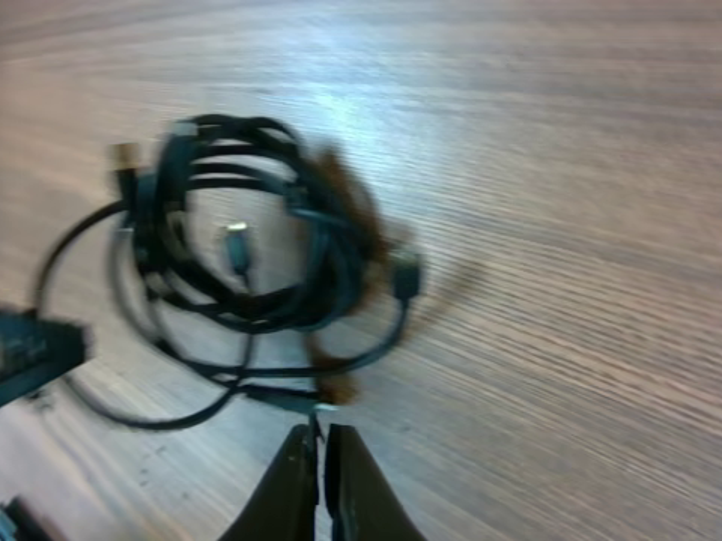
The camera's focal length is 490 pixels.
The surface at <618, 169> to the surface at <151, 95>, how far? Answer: Somewhere around 0.304 m.
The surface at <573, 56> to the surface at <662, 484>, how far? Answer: Somewhere around 0.173 m.
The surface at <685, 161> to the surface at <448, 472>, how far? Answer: Somewhere around 0.168 m.
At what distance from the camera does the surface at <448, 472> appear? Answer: I'd say 0.242 m.
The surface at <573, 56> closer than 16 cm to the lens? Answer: No
